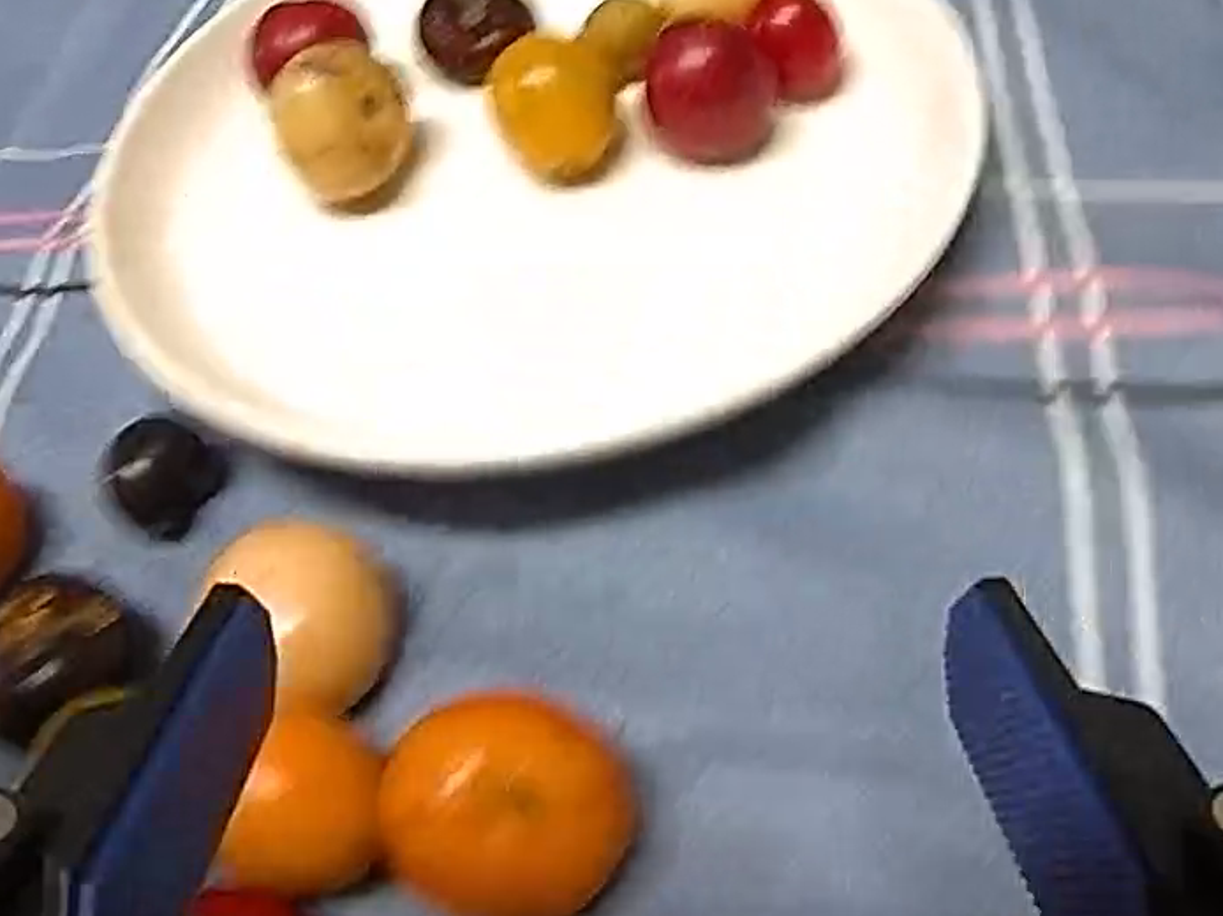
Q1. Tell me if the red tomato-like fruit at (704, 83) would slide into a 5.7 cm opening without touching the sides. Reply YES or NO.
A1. YES

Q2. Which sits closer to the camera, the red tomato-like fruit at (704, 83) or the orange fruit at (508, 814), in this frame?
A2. The orange fruit is nearer the lens.

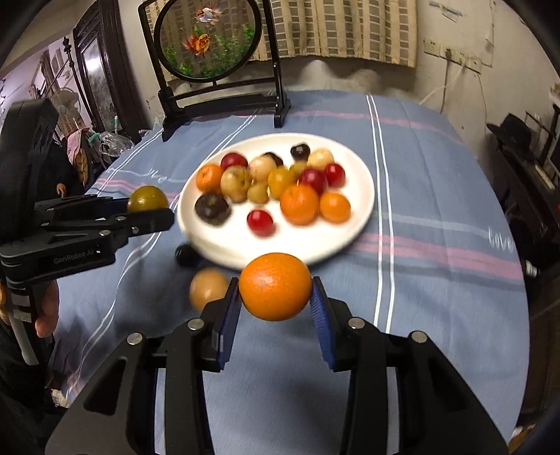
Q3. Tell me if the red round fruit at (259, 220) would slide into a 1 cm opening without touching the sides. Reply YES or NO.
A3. NO

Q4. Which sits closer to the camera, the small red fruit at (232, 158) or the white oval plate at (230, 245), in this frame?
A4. The white oval plate is nearer the lens.

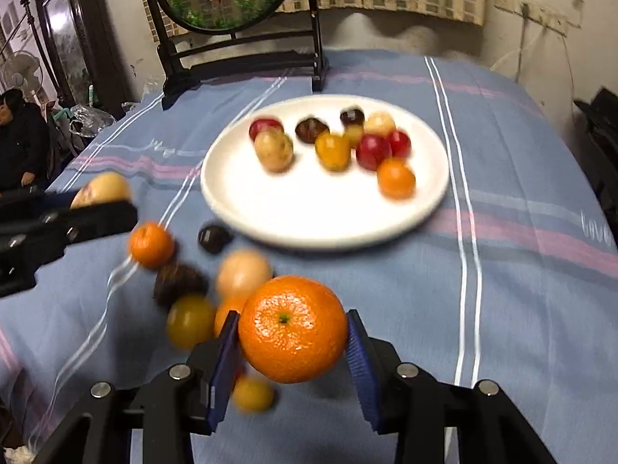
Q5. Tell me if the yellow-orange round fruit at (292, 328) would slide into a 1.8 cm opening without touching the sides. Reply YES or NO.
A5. NO

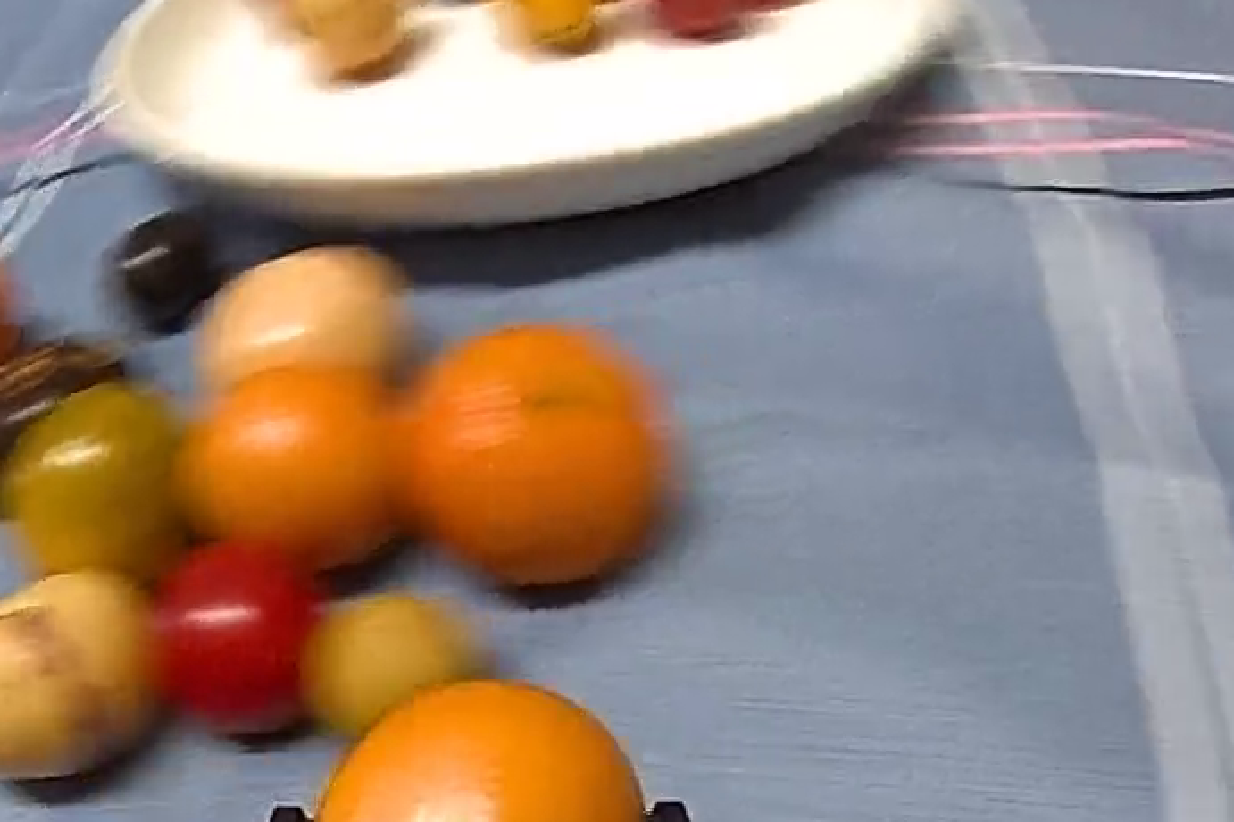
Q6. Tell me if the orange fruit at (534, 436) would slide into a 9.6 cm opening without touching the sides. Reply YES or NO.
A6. YES

